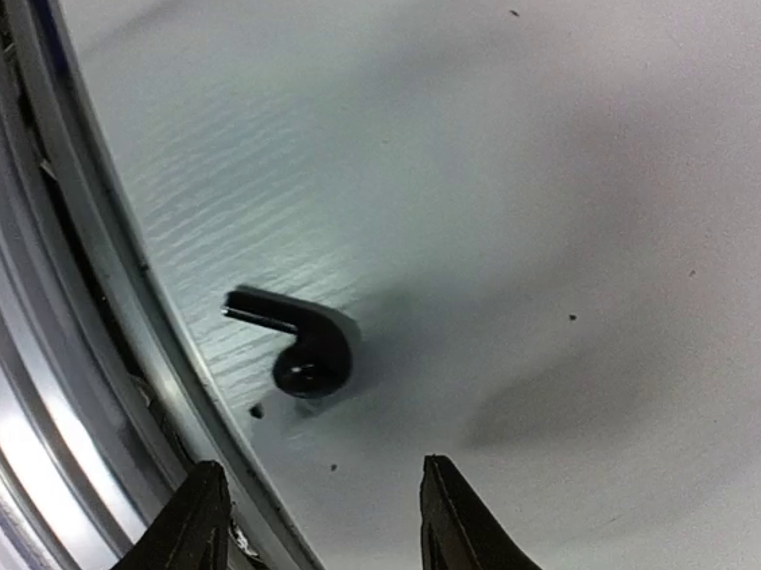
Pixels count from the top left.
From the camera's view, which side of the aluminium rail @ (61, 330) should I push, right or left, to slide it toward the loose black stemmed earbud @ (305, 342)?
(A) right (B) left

(B)

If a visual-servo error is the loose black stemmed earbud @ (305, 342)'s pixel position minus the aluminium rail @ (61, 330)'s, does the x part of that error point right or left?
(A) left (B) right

(B)

